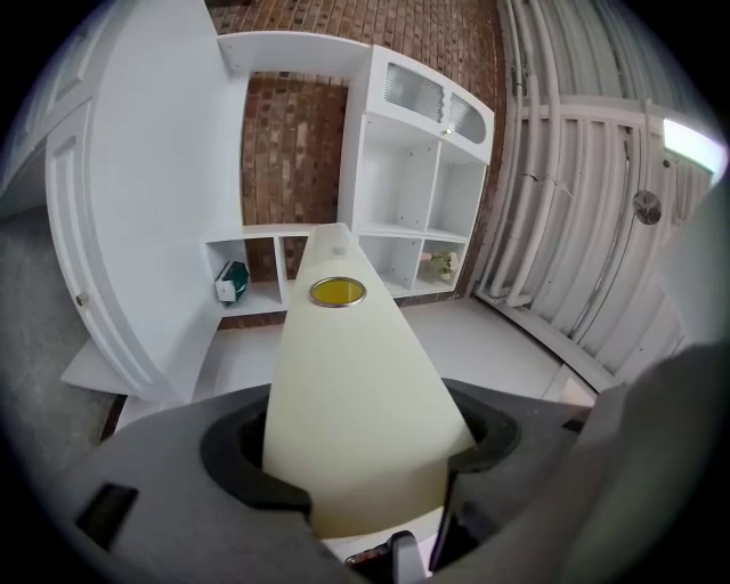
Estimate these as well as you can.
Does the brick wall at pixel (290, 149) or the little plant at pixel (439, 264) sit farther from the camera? The little plant
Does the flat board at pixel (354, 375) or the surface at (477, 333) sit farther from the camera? The surface at (477, 333)
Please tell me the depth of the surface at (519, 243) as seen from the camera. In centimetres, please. Around 115 centimetres
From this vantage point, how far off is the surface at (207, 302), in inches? Around 19 inches
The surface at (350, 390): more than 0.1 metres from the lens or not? No
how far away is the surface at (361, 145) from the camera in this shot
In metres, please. Around 0.49 metres
